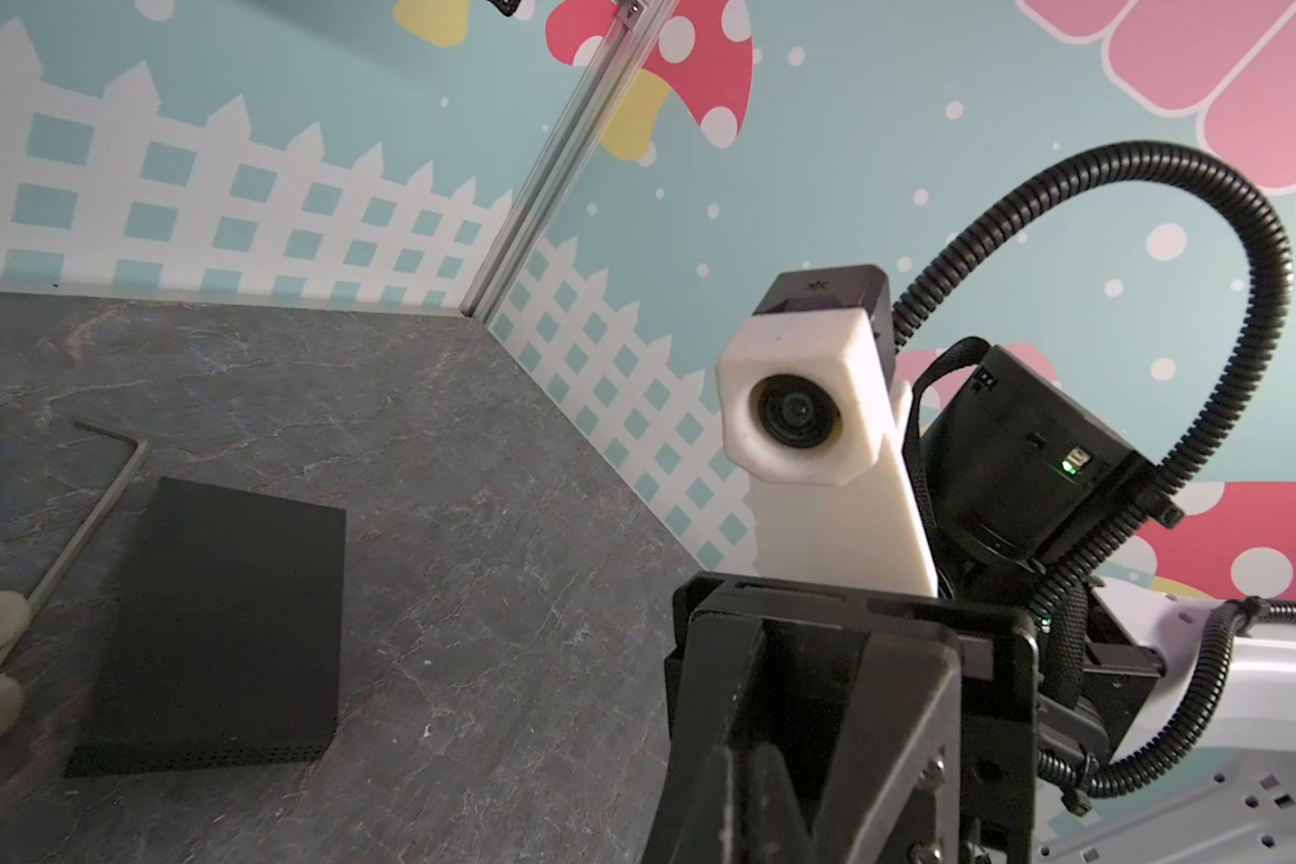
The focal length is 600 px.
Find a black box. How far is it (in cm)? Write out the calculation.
Pixel: (221, 632)
Opposite edges: (198, 768), (249, 492)
Apparent span = √((249 − 198)² + (768 − 492)²) = 281 px
True span ≈ 15.6 cm
Depth = focal length × true span ÷ apparent span = 600 × 15.6 ÷ 281 = 33.3 cm
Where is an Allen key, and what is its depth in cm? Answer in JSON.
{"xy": [90, 522], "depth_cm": 33.8}
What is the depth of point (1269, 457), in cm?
53.8
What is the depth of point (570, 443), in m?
0.726
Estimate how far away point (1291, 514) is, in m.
0.539
